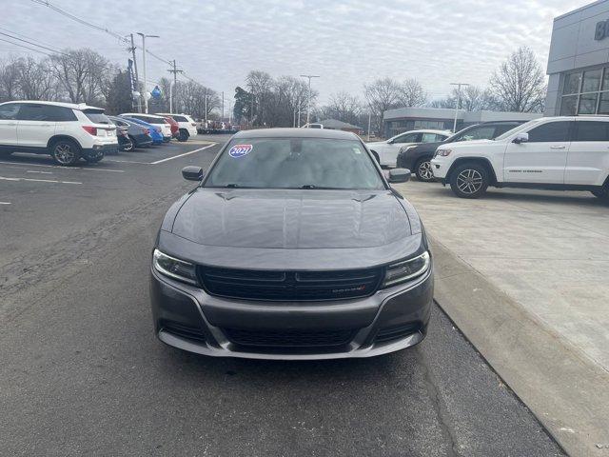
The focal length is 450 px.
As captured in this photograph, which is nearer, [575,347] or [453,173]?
[575,347]

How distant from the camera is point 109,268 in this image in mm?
4918

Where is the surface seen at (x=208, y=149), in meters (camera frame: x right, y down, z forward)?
(-6.26, -5.20, 29.62)

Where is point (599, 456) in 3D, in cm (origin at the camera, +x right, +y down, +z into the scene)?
(147, 114, 226)

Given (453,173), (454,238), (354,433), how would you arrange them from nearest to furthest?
(354,433) → (454,238) → (453,173)

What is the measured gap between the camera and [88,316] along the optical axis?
12.1 feet

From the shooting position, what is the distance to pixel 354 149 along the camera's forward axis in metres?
4.50

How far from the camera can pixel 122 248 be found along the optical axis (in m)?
5.78

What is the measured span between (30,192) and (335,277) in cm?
932

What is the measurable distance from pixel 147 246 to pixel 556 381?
4.77m

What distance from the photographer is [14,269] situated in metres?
4.79

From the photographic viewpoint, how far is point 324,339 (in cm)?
260

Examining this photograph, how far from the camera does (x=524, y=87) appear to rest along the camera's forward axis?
6062 centimetres

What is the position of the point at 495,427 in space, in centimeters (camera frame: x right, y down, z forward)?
(104, 108, 247)

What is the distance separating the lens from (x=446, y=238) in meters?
6.30

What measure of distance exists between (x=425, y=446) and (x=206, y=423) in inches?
45.4

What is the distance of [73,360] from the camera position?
302cm

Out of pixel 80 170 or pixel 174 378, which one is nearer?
pixel 174 378

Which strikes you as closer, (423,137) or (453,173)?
(453,173)

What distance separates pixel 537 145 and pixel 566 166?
73cm

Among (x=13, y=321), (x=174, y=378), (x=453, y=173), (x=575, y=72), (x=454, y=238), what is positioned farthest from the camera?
(x=575, y=72)

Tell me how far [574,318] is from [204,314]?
3053 mm

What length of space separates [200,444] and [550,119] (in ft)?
32.8
